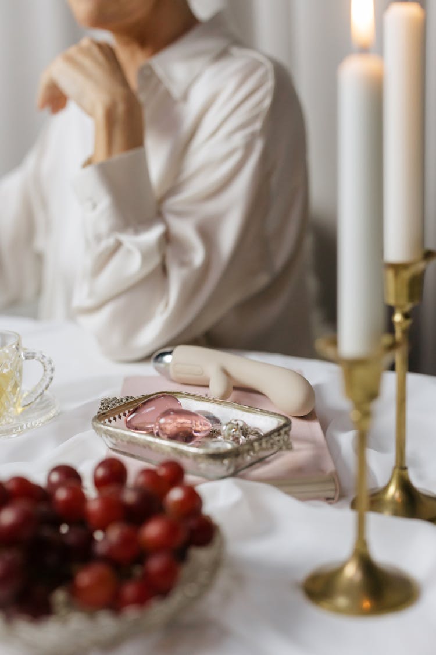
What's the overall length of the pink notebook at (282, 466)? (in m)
0.191
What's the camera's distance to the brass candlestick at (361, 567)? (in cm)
76.7
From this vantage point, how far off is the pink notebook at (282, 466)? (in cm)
92.5
